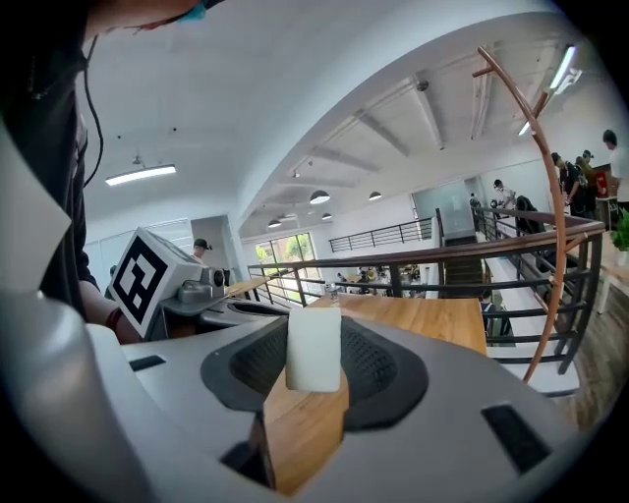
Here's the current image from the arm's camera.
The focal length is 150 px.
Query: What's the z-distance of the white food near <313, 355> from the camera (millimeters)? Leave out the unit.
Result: 98
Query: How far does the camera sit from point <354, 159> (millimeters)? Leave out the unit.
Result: 3939
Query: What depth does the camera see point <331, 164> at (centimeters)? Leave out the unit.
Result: 376.8
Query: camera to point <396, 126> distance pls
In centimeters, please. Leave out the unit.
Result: 278.5
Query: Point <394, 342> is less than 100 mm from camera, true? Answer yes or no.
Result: yes
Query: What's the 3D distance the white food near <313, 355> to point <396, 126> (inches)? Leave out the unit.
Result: 179.1
